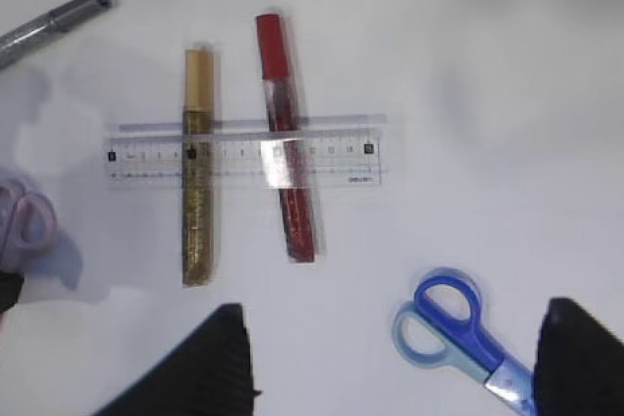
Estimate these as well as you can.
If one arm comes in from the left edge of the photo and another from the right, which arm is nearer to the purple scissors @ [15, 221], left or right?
left
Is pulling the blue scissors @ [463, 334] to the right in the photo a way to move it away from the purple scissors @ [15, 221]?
yes
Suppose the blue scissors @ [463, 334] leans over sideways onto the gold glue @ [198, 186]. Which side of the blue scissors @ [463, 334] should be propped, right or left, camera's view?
left
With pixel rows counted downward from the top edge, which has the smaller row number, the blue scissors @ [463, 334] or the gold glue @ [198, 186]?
the gold glue
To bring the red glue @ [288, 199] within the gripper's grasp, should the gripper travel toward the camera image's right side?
no
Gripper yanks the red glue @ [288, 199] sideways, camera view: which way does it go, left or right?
right
